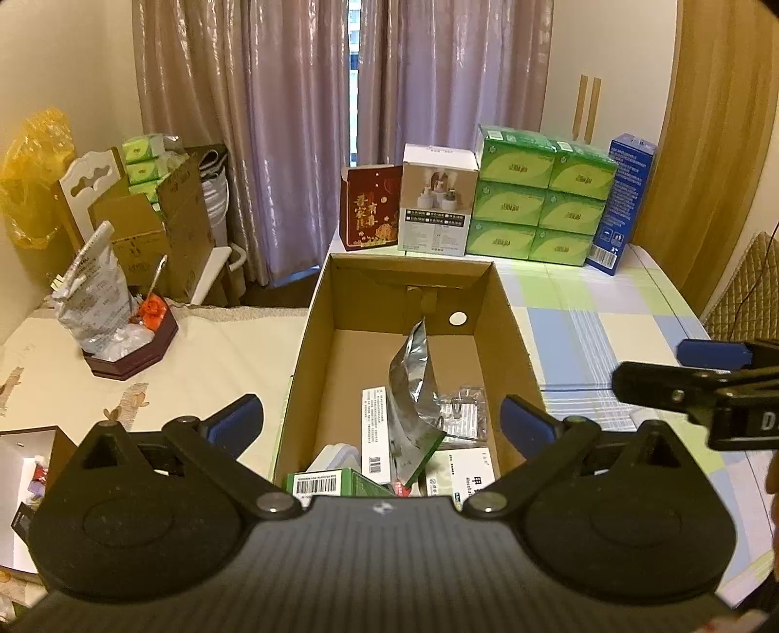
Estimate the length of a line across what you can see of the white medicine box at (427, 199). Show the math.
Actual size ~ 13.1 cm
Edges: (400, 197), (472, 203)
Size in the image = sqrt((472 - 400)**2 + (203 - 197)**2) = 72 px
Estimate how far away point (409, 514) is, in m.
0.057
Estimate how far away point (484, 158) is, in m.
0.562
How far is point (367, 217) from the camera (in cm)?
64.8
